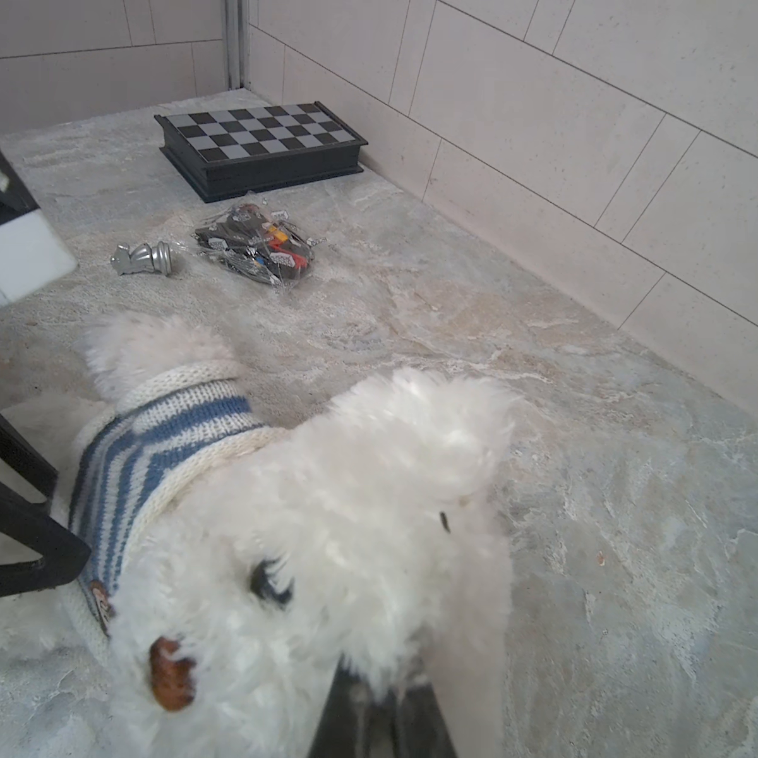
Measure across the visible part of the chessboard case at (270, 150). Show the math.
Real span ≈ 26.2 cm
Endpoints: (168, 159), (367, 143)
Span in pixels = √((367 − 168)² + (159 − 143)²) = 200 px
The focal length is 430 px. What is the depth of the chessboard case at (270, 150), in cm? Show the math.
Distance = focal length × real span / span in pixels = 430 × 26.2 / 200 = 56.3 cm
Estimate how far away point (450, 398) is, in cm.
12.1
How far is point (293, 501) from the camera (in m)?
0.11
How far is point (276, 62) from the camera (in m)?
0.69
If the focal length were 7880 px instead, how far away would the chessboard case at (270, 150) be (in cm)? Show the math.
Distance = focal length × real span / span in pixels = 7880 × 26.2 / 200 = 1032.3 cm
